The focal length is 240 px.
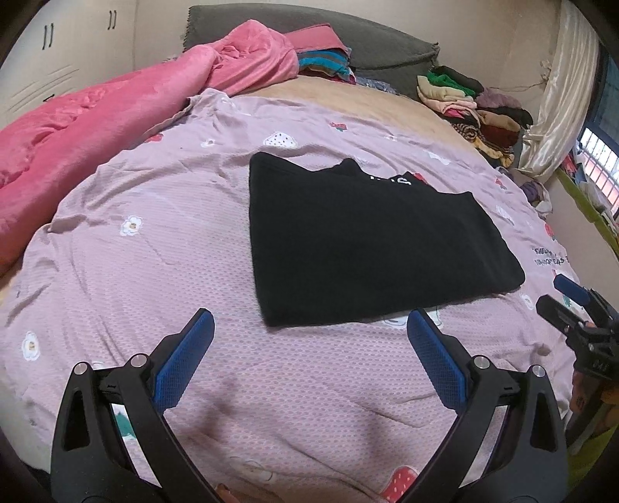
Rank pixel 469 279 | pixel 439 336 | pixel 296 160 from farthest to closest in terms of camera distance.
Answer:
1. pixel 296 160
2. pixel 469 279
3. pixel 439 336

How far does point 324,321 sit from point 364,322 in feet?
0.14

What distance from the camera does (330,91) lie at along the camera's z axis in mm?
1002

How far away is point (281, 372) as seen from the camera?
0.16m

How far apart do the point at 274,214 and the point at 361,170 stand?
197 mm

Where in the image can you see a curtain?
(560, 89)

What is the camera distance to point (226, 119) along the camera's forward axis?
452 mm

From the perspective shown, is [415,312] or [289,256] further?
[289,256]

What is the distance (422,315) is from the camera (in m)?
0.10

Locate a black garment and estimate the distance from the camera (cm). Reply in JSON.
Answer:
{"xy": [371, 240], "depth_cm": 25.8}

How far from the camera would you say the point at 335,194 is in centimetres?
31.0

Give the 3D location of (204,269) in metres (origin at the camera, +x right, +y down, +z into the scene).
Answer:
(-0.103, 0.022, 0.218)

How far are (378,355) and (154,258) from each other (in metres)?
0.24

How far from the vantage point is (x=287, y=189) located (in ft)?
0.93

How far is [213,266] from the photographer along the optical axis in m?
0.22

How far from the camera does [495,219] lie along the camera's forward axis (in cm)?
42.5

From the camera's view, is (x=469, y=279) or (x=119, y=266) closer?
(x=119, y=266)

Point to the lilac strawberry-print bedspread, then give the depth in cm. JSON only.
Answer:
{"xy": [154, 240], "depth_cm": 22.8}

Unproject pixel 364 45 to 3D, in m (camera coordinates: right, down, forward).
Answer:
(0.450, -1.636, 1.382)

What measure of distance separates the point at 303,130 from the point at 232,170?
229 mm
